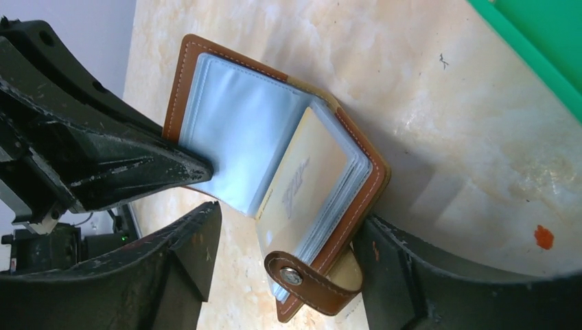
How far would the fingers have to move in a straight line to touch the card holder at x=322, y=283? A rough figure will do. Write numbers in words. -> five centimetres
